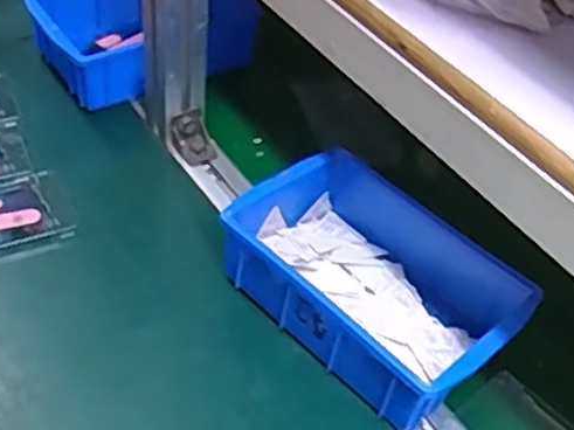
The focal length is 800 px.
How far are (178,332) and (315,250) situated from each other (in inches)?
4.87

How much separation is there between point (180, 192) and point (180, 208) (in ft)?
0.065

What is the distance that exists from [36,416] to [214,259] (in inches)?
7.16

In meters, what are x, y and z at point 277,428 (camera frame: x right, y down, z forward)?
(-0.006, 0.140, 0.526)

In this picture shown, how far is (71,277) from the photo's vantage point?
1.991ft

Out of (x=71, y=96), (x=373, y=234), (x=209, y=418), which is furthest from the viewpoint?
(x=71, y=96)

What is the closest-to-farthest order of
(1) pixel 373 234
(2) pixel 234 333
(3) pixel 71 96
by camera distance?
(2) pixel 234 333
(1) pixel 373 234
(3) pixel 71 96

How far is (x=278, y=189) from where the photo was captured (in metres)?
0.609

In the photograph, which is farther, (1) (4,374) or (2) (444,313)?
(2) (444,313)

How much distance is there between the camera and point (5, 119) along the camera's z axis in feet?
2.331

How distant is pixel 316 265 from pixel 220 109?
9.94 inches

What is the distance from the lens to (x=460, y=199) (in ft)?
2.247

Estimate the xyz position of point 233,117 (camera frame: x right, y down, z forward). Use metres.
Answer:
(-0.054, -0.098, 0.798)

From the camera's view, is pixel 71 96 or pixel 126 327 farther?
pixel 71 96

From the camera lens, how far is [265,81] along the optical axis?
0.779 metres

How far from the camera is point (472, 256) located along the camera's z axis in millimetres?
613

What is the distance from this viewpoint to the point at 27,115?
2.371ft

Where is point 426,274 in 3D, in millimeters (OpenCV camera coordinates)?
(109, 46, 629)

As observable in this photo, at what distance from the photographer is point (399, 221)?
2.147ft

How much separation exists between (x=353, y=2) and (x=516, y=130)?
137 mm

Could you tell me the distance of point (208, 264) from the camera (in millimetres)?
621

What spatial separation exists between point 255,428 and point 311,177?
0.660 ft

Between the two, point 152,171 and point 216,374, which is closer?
point 216,374
